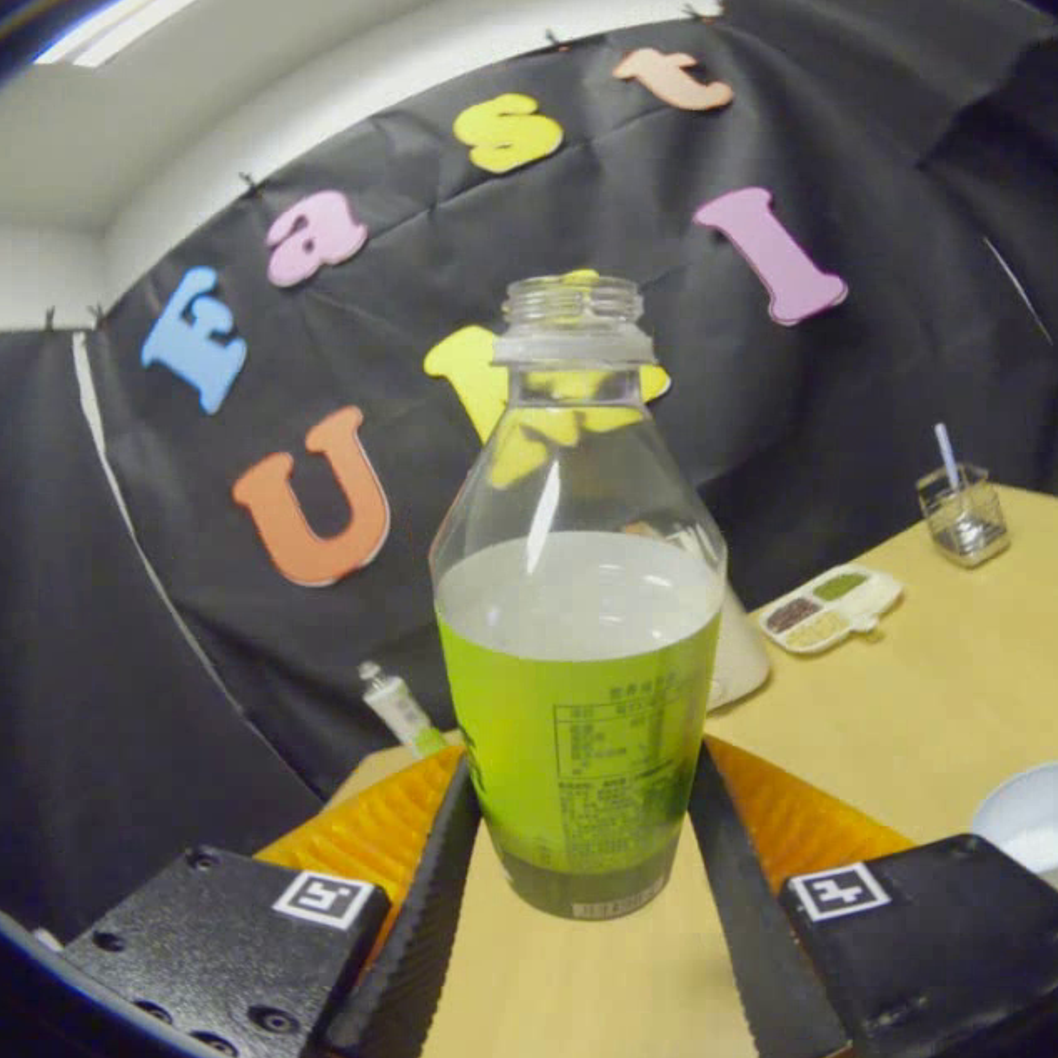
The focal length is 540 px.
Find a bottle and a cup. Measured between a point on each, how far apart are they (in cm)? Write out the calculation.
Bottle: at (576, 549), depth ≈ 9.4 cm
Cup: at (962, 508), depth ≈ 51.4 cm
Offset across the image ≈ 43.8 cm
Depth offset = 51.4 - 9.4 = 42.0 cm
Distance = sqrt(offset across the image^2 + depth offset^2) = sqrt(43.8^2 + 42.0^2) = 60.7 cm
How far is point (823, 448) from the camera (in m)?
0.796
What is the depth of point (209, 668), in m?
0.820
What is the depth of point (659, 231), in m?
0.757
